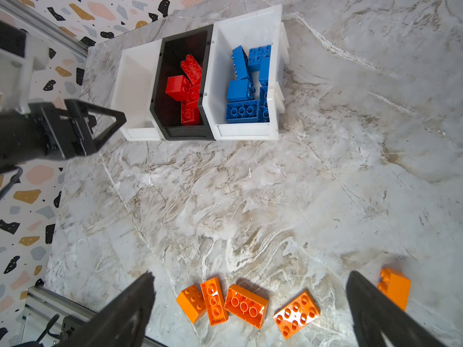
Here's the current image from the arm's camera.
Query: Which of the small orange plastic brick at column 301, row 311 and the small blue square brick at column 261, row 52 is the closer one to the gripper's fingertips?
Result: the small orange plastic brick
Query: As seen in the picture, which way should the gripper move horizontally to make room between itself and the red lego at column 178, row 86?
Result: right
Query: Starting at the small orange plastic brick at column 301, row 311 in the picture, would you move down or up to reach the red lego at column 178, row 86?
Result: up
